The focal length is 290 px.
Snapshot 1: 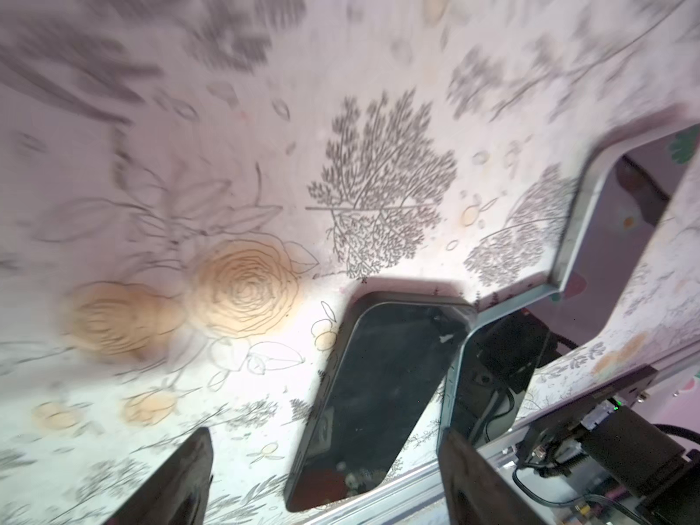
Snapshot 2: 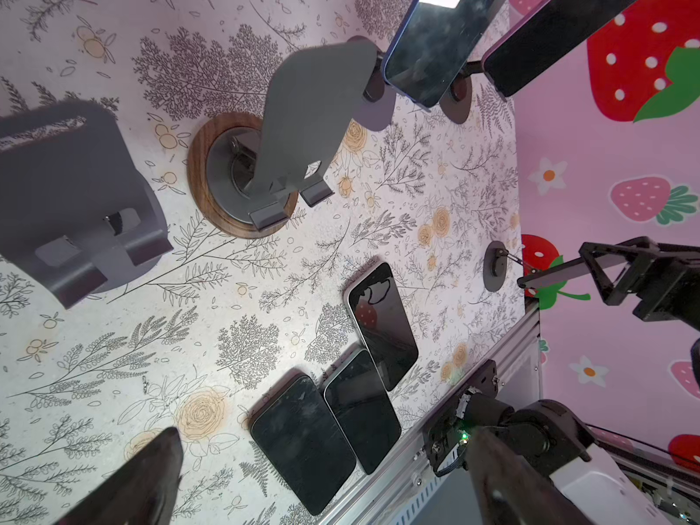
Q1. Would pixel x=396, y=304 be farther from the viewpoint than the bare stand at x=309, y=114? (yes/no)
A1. yes

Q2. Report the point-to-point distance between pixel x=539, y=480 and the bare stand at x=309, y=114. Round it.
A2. I'd say 16 cm.

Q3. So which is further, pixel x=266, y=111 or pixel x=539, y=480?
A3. Pixel x=266, y=111 is further.

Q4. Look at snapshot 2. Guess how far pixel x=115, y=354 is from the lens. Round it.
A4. 19 cm.

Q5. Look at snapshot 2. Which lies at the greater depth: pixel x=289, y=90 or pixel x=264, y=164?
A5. The farther one is pixel x=264, y=164.

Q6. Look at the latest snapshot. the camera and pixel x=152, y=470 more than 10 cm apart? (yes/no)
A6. no

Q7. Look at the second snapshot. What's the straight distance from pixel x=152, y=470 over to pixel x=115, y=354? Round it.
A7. They're about 17 cm apart.

